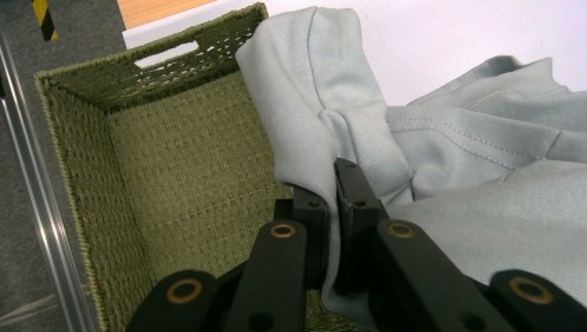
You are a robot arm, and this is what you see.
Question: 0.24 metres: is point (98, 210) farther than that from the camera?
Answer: Yes

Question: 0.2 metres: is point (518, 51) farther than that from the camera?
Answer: Yes

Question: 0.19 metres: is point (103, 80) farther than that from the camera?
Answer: Yes

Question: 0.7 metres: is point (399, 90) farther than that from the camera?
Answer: No

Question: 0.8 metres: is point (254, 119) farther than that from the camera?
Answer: No

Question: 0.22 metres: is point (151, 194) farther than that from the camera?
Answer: Yes

